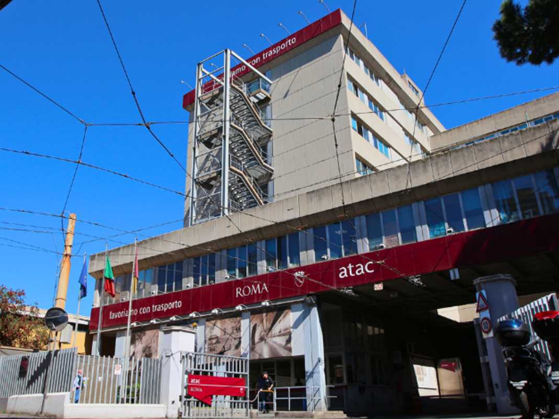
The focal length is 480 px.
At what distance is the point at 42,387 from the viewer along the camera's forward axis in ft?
44.2

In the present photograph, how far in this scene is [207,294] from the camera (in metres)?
26.4

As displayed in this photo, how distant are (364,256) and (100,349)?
2054 centimetres

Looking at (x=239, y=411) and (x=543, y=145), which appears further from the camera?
(x=543, y=145)

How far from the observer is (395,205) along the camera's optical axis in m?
22.0

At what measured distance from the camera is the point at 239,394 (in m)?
14.7

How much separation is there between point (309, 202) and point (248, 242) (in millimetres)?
4393

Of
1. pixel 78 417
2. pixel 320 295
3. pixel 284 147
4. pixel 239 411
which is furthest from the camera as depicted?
pixel 284 147

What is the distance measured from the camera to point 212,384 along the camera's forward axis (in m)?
13.9

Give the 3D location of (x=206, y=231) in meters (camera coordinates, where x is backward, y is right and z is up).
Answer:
(-27.98, -4.22, -1.25)

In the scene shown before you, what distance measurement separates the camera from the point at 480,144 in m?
20.3

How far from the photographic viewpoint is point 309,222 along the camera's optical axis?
79.2 feet

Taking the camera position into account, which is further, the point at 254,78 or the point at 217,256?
the point at 254,78

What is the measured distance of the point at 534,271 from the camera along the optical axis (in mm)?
20189

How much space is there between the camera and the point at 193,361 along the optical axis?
14168 millimetres

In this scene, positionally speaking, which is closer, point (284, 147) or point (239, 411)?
point (239, 411)

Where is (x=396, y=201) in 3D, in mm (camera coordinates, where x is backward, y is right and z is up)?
(-21934, 5320, 372)

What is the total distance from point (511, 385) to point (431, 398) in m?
24.3

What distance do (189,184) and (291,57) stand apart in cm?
1356

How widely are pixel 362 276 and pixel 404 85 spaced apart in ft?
87.2

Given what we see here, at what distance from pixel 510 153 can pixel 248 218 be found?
13246 mm

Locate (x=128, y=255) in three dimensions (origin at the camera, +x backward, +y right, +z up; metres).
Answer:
(-31.76, -9.83, -3.02)

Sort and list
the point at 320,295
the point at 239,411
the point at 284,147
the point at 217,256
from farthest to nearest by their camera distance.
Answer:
the point at 284,147 → the point at 217,256 → the point at 320,295 → the point at 239,411
